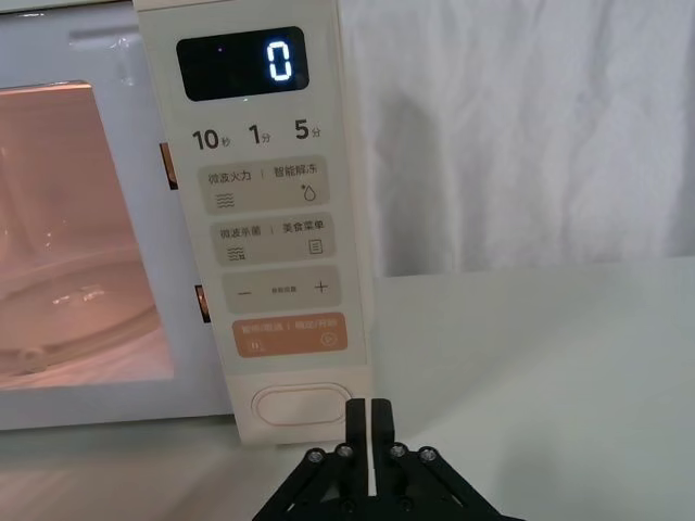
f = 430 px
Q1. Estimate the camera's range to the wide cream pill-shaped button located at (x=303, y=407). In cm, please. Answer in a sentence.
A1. The z-distance from the camera to the wide cream pill-shaped button located at (x=303, y=407) is 24.1 cm.

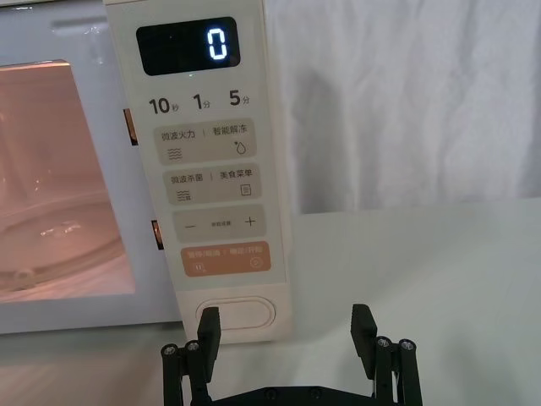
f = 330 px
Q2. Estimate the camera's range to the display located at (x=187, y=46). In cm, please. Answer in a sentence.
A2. The z-distance from the camera to the display located at (x=187, y=46) is 17.3 cm.

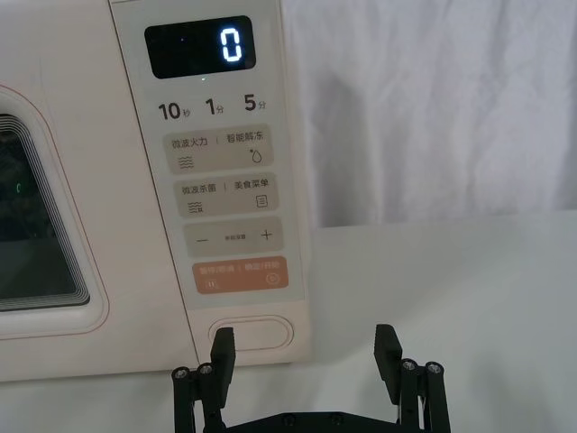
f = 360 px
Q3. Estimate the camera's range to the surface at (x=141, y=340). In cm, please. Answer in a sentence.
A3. The z-distance from the camera to the surface at (x=141, y=340) is 24.3 cm.

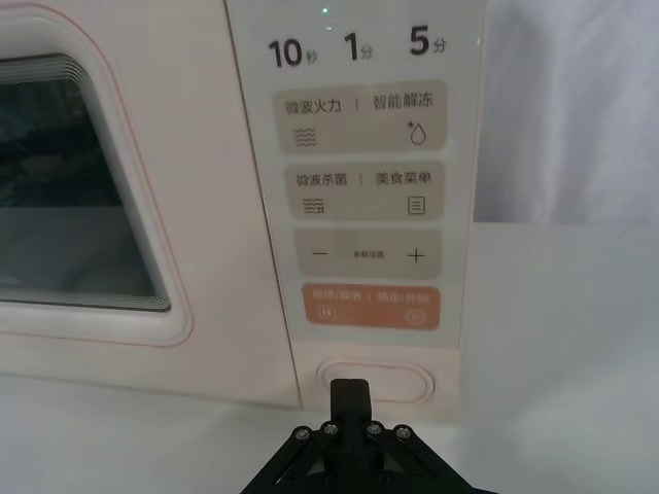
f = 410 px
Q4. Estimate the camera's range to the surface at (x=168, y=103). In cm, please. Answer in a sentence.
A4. The z-distance from the camera to the surface at (x=168, y=103) is 14.8 cm.

